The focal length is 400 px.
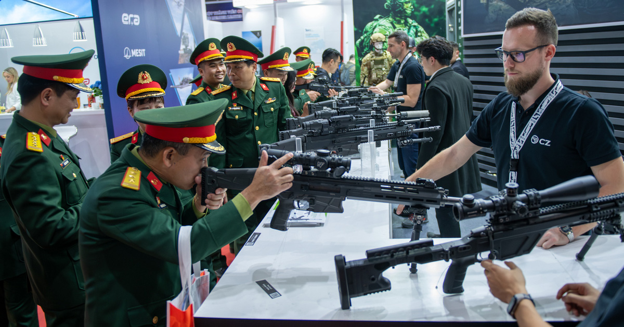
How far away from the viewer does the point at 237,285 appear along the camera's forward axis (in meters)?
1.98

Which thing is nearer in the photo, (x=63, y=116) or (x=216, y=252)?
(x=63, y=116)

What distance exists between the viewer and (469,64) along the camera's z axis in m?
7.18

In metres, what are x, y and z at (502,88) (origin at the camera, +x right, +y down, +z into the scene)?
(3.10, -1.22, 6.50)

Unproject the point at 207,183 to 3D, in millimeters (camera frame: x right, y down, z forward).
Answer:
(-526, 98, 2010)

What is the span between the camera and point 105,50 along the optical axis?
4.33 m

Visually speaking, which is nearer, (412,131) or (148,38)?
(412,131)

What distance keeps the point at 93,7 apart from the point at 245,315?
3944 millimetres

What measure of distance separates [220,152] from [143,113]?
376 mm

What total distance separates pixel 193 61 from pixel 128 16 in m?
0.97

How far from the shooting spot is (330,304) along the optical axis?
69.6 inches

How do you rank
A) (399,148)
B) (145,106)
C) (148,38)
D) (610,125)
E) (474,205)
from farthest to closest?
(399,148), (148,38), (145,106), (610,125), (474,205)

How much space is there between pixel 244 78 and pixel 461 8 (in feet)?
14.5

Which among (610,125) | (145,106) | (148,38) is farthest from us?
(148,38)

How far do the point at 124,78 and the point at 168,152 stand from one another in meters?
1.68

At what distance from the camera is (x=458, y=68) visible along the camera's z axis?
6445 millimetres

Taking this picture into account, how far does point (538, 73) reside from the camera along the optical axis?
214 cm

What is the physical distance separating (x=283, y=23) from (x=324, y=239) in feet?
38.4

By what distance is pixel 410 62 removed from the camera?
241 inches

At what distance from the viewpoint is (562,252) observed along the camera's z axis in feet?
6.71

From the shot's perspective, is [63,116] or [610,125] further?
[63,116]

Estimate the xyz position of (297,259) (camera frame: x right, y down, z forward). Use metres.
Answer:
(-0.08, 0.54, 2.22)

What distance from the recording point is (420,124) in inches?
167
